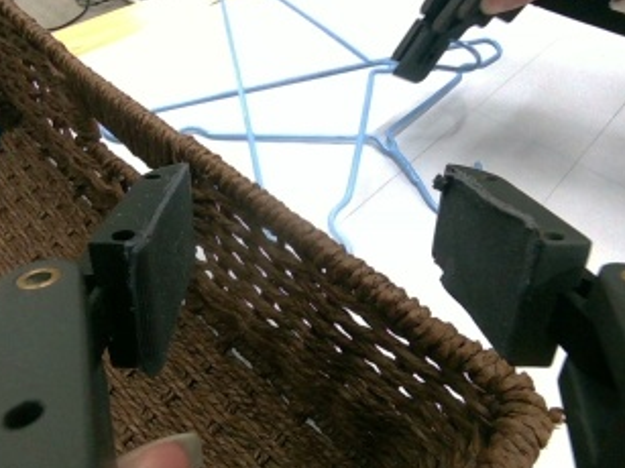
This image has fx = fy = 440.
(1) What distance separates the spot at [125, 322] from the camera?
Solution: Approximately 3.1 inches.
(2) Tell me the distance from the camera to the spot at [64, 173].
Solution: Approximately 11.9 inches.
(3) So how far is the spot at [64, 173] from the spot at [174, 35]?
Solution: Approximately 8.1 inches.
